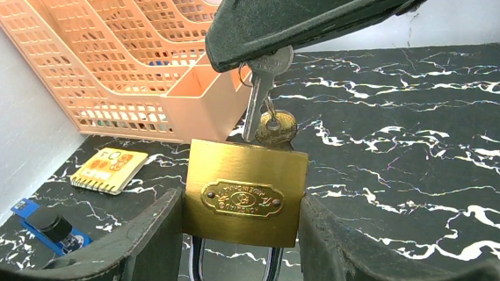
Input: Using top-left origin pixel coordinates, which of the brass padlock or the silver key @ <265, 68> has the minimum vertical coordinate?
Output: The silver key.
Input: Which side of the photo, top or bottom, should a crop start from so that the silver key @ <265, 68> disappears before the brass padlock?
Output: Top.
